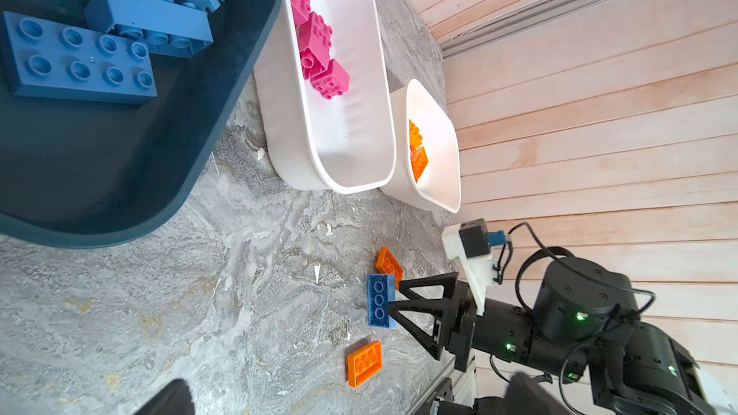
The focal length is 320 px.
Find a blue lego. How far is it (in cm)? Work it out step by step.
Position in the image: (63, 61)
Edges: (69, 98), (84, 29)
Apparent size = √((84 − 69)² + (98 − 29)²) = 71 px
Physical size ≈ 3.6 cm
Distance = focal length × physical size / apparent size = 320 × 3.6 / 71 = 16.2 cm
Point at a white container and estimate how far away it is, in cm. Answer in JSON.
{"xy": [444, 184], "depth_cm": 61.7}
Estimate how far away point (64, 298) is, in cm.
17.4
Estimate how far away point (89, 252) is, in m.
0.185
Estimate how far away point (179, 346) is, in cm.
22.3
